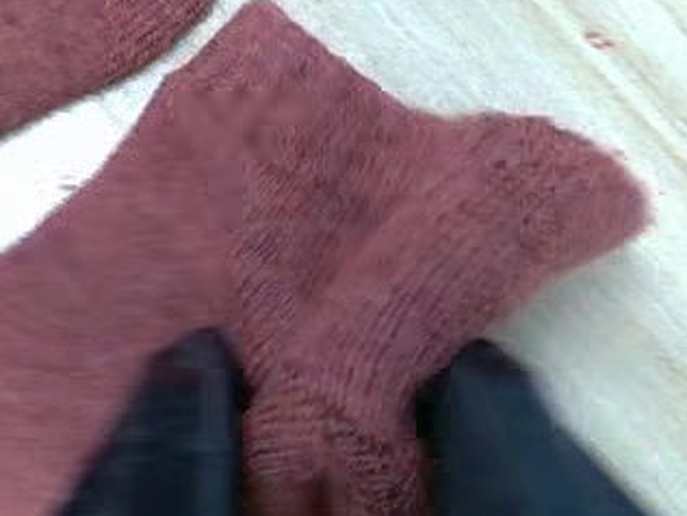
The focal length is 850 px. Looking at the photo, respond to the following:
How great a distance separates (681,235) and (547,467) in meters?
0.059

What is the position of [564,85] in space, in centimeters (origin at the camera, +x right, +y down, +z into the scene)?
(3.0, -2.4, 12.1)

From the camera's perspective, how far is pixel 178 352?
8.8 centimetres

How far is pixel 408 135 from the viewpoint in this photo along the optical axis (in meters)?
0.097

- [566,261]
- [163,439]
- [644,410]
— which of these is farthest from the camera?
[644,410]

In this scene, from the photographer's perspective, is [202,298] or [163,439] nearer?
[163,439]

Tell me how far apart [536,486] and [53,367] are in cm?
5.4

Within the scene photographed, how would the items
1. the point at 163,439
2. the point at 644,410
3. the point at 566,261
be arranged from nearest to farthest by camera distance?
the point at 163,439, the point at 566,261, the point at 644,410

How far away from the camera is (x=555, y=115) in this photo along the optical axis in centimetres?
12.0

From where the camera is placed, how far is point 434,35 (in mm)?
120

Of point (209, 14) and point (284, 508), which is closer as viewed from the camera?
point (284, 508)

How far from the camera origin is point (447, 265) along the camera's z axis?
87mm

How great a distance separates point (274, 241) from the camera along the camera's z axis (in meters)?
0.095

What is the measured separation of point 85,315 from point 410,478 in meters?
0.041

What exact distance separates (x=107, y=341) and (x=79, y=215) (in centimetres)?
1.6

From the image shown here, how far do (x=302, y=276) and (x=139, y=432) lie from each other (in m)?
0.027

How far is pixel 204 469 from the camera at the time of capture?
7.0 centimetres

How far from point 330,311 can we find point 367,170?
18 millimetres

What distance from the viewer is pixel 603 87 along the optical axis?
122 millimetres

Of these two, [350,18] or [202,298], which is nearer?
[202,298]

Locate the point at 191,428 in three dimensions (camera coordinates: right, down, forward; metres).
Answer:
(-0.014, 0.015, 0.075)

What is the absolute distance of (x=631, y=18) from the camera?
0.124m

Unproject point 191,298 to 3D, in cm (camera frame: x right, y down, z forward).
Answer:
(-1.7, 0.5, 9.5)
